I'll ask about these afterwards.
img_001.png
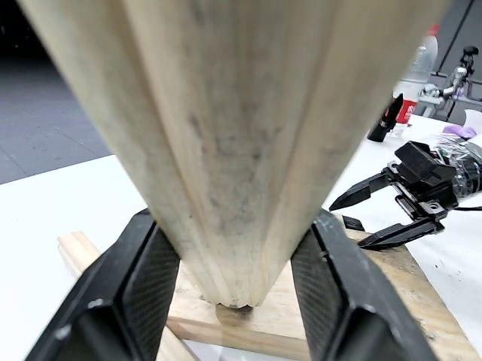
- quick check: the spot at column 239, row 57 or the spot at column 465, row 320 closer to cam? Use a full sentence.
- From the camera's viewpoint, the closer of the spot at column 239, row 57 and the spot at column 465, row 320 is the spot at column 239, row 57.
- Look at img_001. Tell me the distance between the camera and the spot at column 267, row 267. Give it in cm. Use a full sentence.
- The spot at column 267, row 267 lies at roughly 8.5 cm from the camera.
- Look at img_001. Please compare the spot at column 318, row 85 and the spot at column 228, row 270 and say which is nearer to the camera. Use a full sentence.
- Comparing the spot at column 318, row 85 and the spot at column 228, row 270, the smaller distance from the camera belongs to the spot at column 318, row 85.
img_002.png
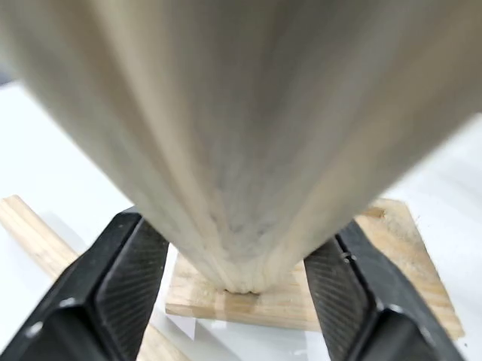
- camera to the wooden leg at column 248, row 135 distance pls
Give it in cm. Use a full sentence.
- Relative to the camera, the wooden leg at column 248, row 135 sits at a depth of 3.9 cm.
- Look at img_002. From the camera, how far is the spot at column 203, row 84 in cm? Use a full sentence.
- The distance from the camera to the spot at column 203, row 84 comes out to 3.2 cm.
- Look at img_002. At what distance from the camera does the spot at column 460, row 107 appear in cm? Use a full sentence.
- The distance from the camera to the spot at column 460, row 107 is 3.3 cm.
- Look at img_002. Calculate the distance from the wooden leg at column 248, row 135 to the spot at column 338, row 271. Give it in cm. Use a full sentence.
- The segment joining the wooden leg at column 248, row 135 and the spot at column 338, row 271 has a length of 4.5 cm.
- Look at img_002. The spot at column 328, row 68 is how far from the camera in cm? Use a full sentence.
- The distance from the camera to the spot at column 328, row 68 comes out to 3.1 cm.
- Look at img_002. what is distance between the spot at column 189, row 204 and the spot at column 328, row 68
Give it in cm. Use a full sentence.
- Going straight from the spot at column 189, row 204 to the spot at column 328, row 68 covers 4.1 cm.
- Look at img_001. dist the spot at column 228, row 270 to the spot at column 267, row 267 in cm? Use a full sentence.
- From the spot at column 228, row 270 to the spot at column 267, row 267 it is 1.5 cm.
